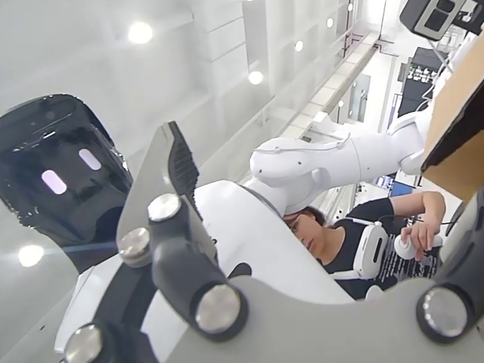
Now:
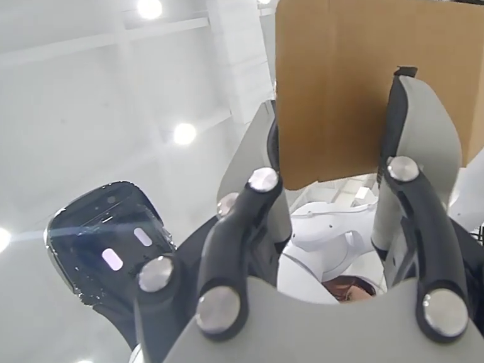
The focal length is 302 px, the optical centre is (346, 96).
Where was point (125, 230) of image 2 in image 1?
[69, 151]
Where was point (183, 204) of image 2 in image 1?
[138, 107]
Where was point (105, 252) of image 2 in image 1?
[45, 174]
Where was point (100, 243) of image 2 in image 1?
[39, 163]
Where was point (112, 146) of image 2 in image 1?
[59, 36]
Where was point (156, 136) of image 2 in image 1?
[108, 32]
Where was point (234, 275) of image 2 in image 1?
on the gripper
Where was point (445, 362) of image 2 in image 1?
on the gripper
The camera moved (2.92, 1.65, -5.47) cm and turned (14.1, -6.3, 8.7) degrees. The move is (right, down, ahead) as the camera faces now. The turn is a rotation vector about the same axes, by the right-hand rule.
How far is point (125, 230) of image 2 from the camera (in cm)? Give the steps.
In image 1: (69, 151)
Lens distortion: too large to triangulate
Estimated depth ≈ 46.6 cm
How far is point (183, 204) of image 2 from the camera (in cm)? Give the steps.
In image 1: (138, 107)
Lens distortion: too large to triangulate
Estimated depth ≈ 426.7 cm
